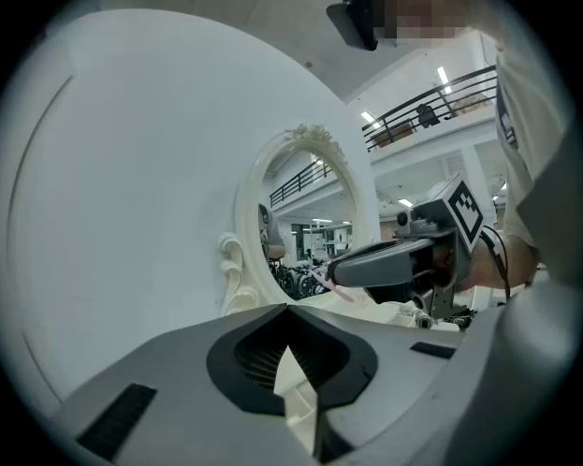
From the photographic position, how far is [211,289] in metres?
0.309

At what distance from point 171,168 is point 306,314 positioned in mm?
417

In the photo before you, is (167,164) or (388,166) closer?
(167,164)

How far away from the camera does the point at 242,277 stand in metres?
0.318

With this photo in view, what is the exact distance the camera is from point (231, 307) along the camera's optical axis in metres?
0.297

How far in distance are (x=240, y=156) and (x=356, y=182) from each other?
483 millimetres

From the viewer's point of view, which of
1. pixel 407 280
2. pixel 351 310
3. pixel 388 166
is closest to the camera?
pixel 407 280

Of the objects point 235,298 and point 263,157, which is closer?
point 235,298

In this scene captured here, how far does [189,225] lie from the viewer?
292 millimetres

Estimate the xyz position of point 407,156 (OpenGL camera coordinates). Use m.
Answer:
(2.032, 1.332, -1.893)

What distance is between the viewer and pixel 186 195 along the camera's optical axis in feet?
0.949

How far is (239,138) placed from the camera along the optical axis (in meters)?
0.351

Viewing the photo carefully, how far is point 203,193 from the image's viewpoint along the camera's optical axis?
0.309 meters

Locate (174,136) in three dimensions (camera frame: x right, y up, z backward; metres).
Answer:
(-0.312, 0.261, -0.267)

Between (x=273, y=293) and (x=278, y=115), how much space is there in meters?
0.570

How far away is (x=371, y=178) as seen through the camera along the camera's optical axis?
0.754m

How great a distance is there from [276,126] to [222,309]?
0.560 metres
